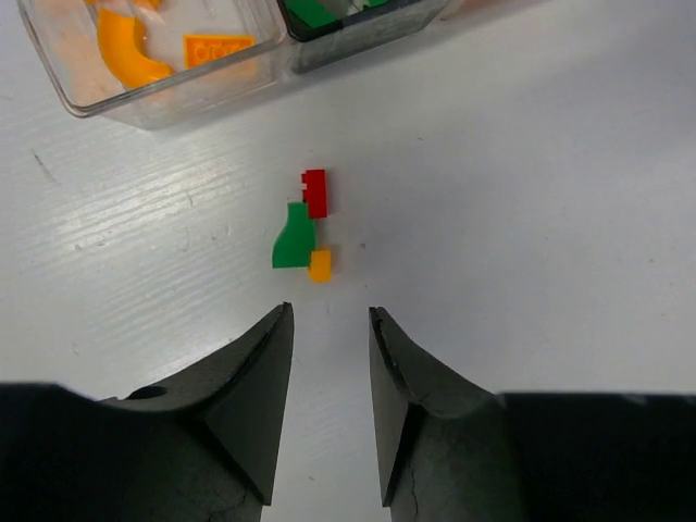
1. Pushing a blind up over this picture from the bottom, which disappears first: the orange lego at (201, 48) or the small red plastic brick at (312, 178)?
The small red plastic brick.
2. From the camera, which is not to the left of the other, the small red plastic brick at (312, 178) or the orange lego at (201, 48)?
The small red plastic brick.
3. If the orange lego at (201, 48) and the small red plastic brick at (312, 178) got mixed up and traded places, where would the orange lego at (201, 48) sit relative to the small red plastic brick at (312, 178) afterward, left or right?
Right.
